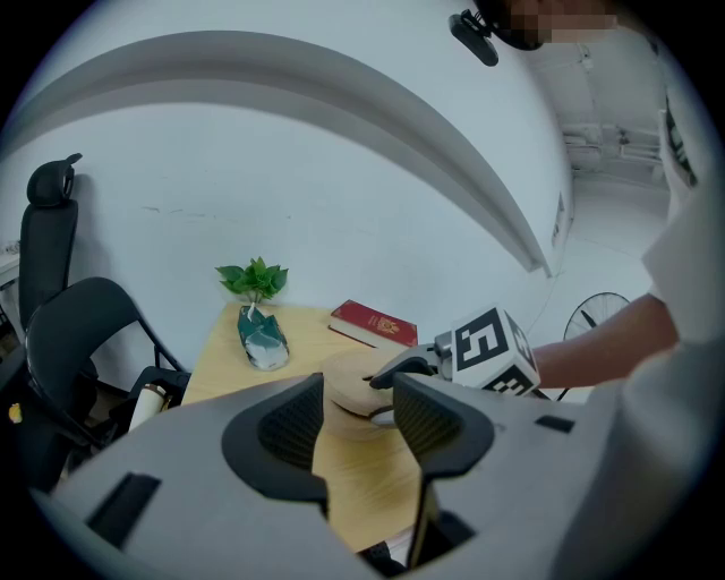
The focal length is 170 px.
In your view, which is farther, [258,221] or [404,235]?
[404,235]

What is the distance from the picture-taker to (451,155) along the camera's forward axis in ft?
1.867

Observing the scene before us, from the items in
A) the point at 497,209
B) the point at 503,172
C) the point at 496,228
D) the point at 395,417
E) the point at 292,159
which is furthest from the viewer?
the point at 496,228

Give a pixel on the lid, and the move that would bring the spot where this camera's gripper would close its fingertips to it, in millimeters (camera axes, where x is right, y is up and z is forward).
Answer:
(343,377), offset (-38, -89, 144)

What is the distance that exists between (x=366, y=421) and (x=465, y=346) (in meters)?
0.180

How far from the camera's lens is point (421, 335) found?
3.113 ft

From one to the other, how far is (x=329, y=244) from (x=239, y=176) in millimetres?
353

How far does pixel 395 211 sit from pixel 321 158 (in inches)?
12.72

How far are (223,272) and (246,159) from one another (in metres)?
0.348

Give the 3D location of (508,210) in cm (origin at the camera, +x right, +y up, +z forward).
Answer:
(87.7, 47.7, 79.1)

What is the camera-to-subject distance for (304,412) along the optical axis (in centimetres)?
6.8

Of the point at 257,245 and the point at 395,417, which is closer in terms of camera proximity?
the point at 395,417

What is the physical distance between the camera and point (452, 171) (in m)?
0.640

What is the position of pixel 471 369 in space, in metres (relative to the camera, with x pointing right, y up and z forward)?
(0.094, -0.069, 0.124)

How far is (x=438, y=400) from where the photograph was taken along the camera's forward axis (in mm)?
62

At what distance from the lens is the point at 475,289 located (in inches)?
40.09

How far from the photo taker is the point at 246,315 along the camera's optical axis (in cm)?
32.6

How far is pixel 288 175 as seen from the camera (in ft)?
1.427
